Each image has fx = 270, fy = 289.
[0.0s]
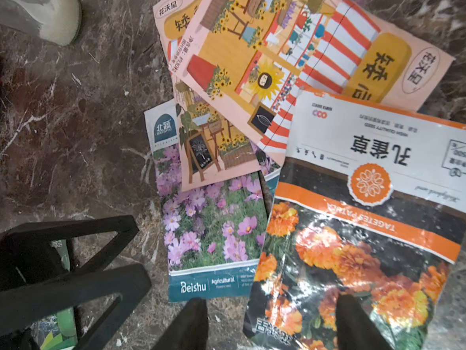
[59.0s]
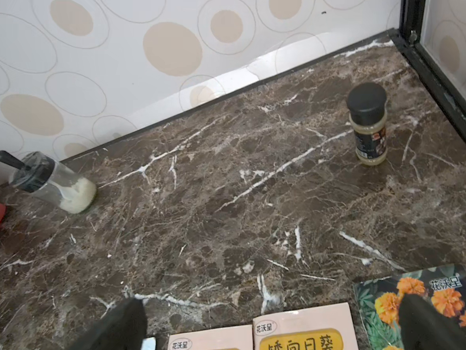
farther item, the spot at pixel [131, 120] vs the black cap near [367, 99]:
The spot at pixel [131, 120]
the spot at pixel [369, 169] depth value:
13 inches
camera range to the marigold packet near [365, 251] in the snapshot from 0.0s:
6 inches
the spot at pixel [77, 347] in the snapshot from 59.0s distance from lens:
3 inches
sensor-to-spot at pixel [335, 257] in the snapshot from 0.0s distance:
7 inches
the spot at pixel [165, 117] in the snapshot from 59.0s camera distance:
24 inches
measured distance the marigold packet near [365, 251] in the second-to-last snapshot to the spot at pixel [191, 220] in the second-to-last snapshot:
6 inches
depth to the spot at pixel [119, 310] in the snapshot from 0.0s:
6 inches
